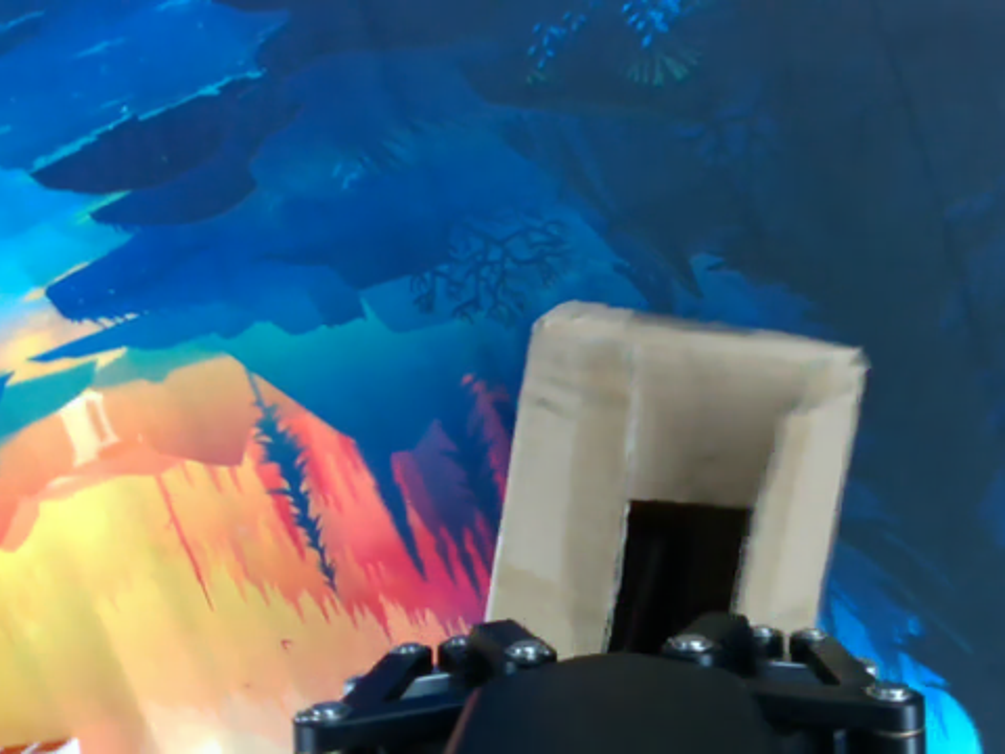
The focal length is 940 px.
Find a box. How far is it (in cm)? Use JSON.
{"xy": [683, 415], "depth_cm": 31.0}
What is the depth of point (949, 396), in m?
0.453
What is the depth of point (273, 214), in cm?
43.9
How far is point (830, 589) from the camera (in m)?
0.462
